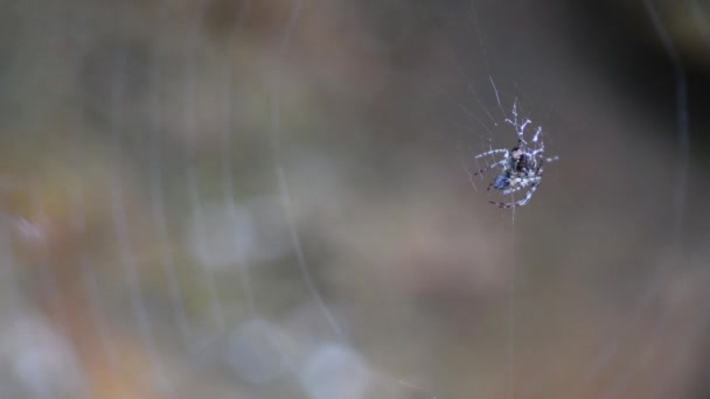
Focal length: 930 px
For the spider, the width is 1.0cm.
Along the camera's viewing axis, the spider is 14.5cm out.
